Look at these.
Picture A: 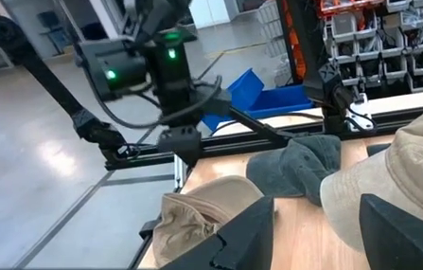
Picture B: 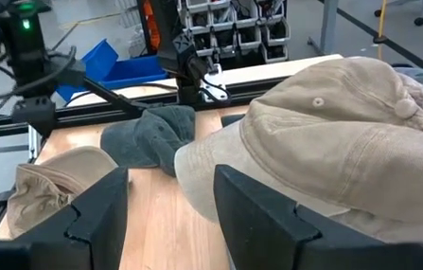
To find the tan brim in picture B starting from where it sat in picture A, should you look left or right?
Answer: left
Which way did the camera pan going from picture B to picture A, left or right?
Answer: left
